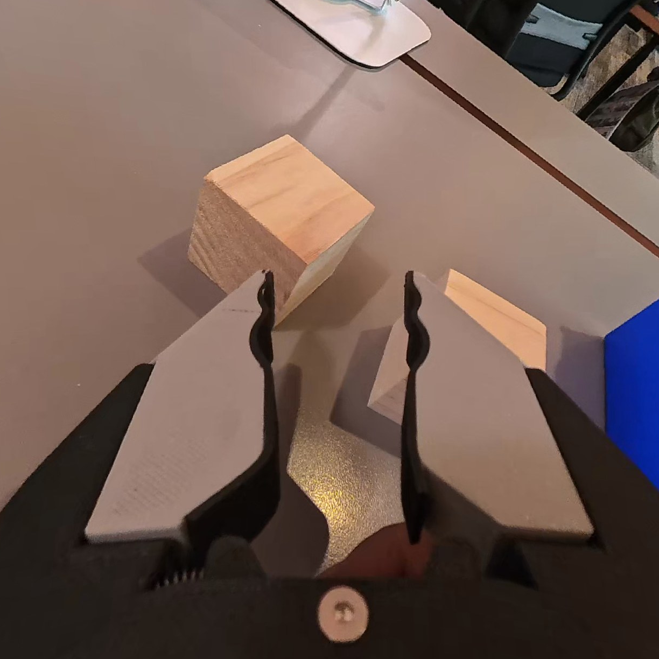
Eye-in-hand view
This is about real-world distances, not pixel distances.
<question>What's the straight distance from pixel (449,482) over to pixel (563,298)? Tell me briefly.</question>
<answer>Straight line: 271 mm.</answer>
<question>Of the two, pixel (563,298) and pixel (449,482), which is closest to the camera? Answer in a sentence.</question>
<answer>Pixel (449,482) is closer.</answer>
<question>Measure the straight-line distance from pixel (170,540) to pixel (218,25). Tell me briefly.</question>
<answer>~338 mm</answer>
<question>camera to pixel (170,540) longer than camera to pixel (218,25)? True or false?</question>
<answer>false</answer>
